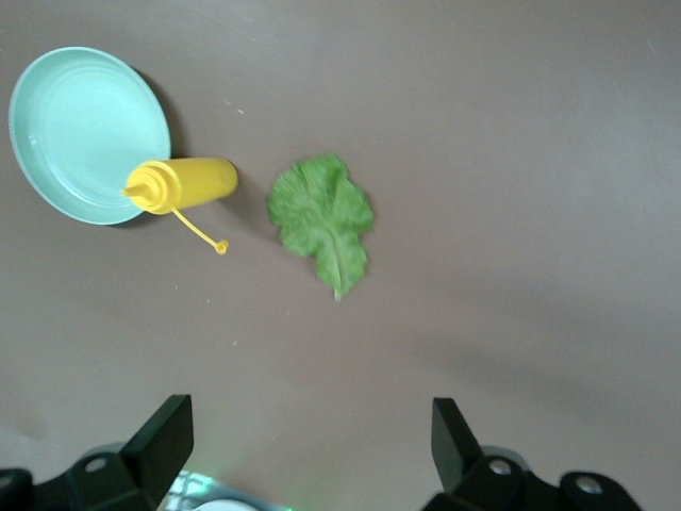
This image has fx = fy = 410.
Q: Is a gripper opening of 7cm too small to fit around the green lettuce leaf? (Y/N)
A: Y
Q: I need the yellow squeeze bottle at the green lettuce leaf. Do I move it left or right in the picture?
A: Right
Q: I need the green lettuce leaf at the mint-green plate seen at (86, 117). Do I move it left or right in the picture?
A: Left
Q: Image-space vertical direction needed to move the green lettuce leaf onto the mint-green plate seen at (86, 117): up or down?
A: Up
